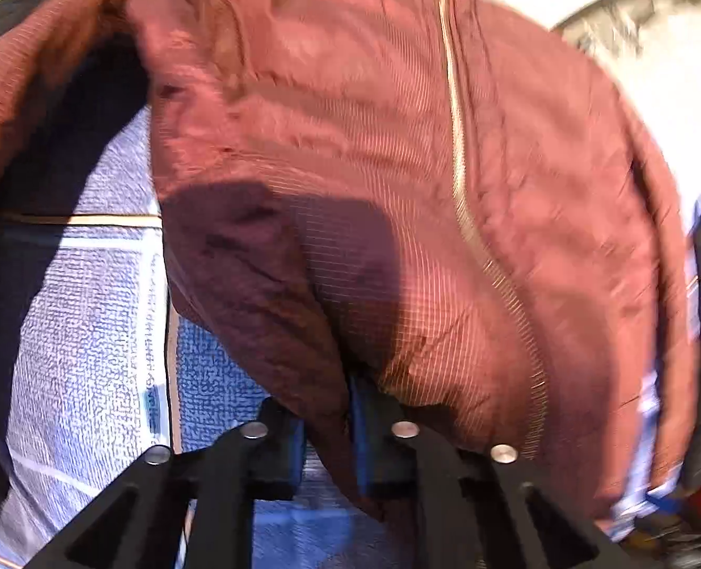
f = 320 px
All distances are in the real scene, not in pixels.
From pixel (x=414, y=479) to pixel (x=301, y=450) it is 0.029 m.
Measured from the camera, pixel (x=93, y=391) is 0.121 m away.
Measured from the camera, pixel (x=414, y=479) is 0.063 m away.
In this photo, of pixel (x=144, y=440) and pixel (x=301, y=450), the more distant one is pixel (x=144, y=440).
